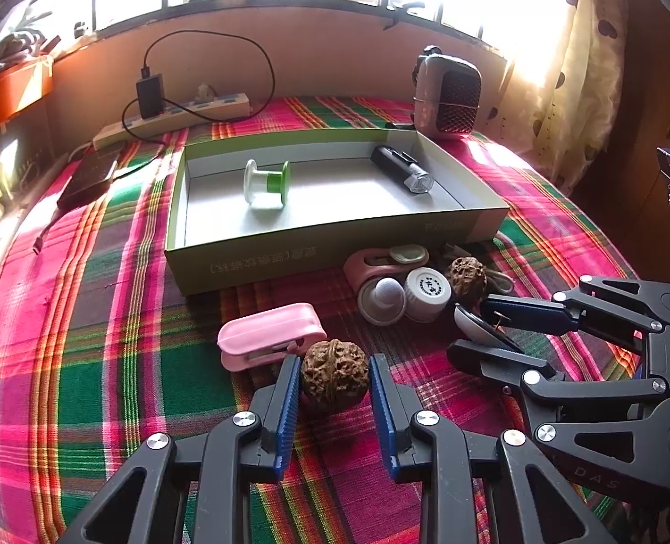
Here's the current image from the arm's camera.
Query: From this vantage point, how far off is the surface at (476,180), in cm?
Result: About 22.6 cm from the camera.
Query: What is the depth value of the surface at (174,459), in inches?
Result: Somewhere near 2.3 in.
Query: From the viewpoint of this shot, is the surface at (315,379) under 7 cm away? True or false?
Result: False.
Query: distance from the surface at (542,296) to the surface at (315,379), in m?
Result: Approximately 0.190 m.
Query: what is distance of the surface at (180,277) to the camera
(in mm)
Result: Roughly 141 mm from the viewpoint.
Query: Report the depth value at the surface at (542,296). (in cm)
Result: Approximately 18.6 cm.
